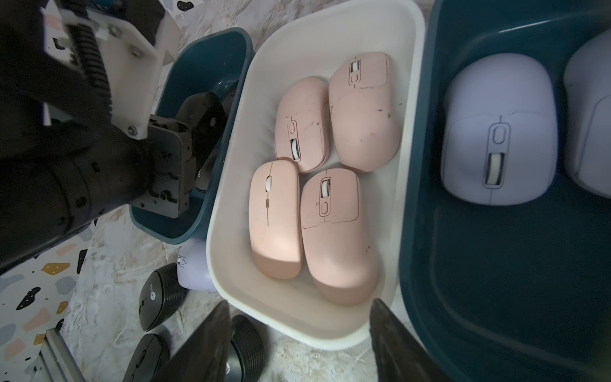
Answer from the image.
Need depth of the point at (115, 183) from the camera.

Approximately 13.6cm.

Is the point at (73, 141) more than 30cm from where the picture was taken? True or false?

False.

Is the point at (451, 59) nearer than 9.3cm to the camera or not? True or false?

False.

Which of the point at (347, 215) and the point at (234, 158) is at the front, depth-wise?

The point at (347, 215).

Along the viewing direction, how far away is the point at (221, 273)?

Approximately 18.8cm.

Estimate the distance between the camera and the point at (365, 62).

Approximately 19.7cm.

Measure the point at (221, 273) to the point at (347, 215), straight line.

Approximately 11.9cm.

